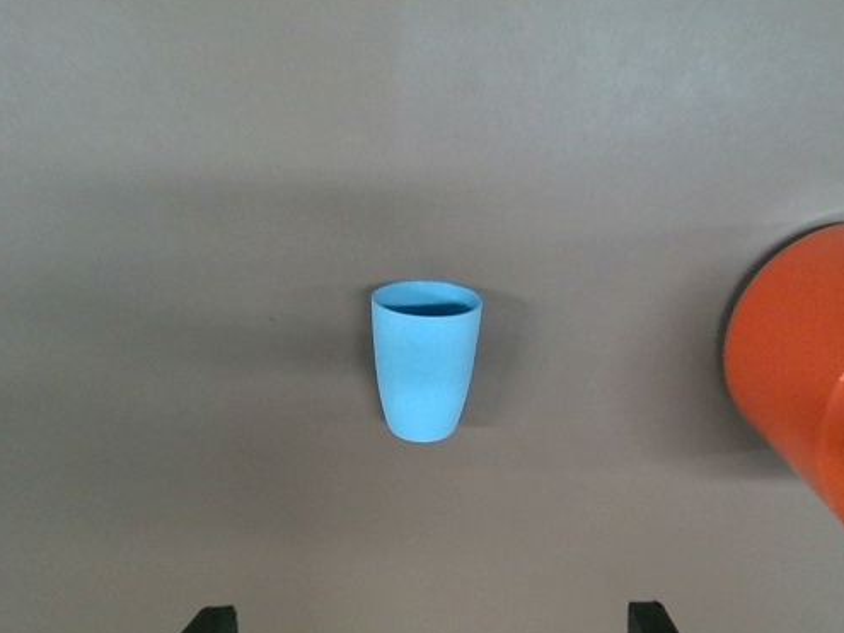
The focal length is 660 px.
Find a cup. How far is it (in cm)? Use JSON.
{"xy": [427, 323], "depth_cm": 44.7}
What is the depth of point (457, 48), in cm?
44.6
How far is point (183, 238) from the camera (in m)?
0.50
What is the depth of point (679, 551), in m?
0.59
